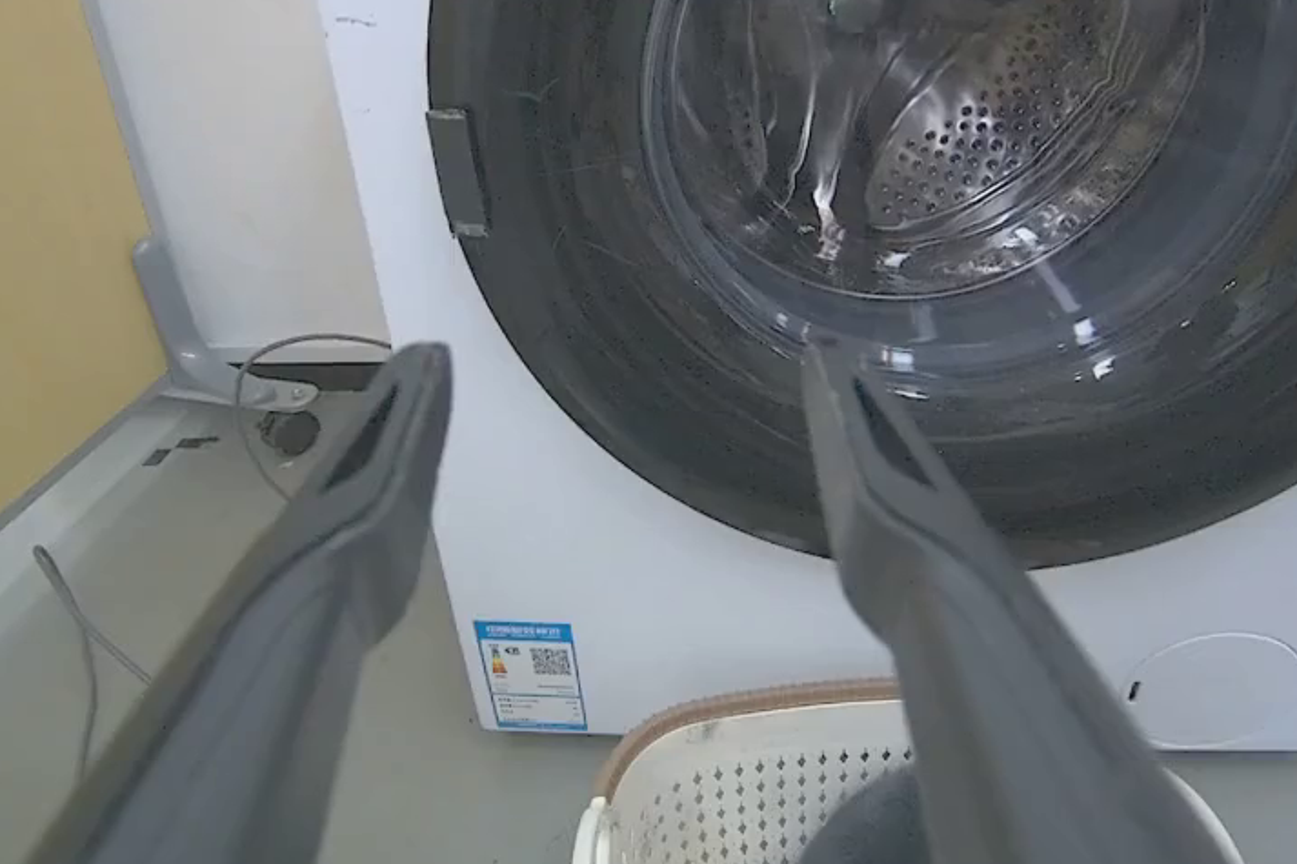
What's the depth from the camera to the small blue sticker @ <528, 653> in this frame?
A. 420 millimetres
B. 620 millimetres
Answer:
B. 620 millimetres
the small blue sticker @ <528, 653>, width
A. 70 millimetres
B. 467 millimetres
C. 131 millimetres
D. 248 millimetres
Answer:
A. 70 millimetres
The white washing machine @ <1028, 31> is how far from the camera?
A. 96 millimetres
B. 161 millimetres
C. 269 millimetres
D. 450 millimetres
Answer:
D. 450 millimetres
